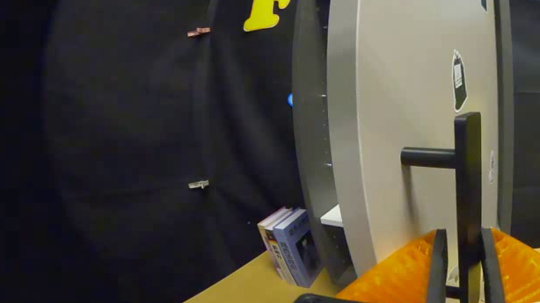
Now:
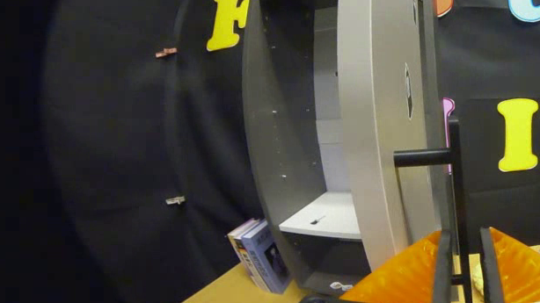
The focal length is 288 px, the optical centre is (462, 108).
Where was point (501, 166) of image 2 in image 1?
out of view
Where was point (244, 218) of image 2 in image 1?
[273, 206]
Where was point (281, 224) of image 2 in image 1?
[323, 215]
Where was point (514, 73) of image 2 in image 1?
out of view
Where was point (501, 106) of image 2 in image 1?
out of view
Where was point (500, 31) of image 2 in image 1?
out of view
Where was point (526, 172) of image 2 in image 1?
out of view
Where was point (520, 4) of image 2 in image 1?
out of view
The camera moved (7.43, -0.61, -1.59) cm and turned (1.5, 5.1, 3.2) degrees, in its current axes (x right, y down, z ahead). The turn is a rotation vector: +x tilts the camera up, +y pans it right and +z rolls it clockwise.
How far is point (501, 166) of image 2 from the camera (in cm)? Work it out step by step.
Same point in image 1: out of view, so can't triangulate
Depth by eye ~ 103.2 cm
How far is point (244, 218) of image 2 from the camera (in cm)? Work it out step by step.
Same point in image 1: (273, 206)
Lens distortion: too large to triangulate
Depth by eye ~ 83.2 cm
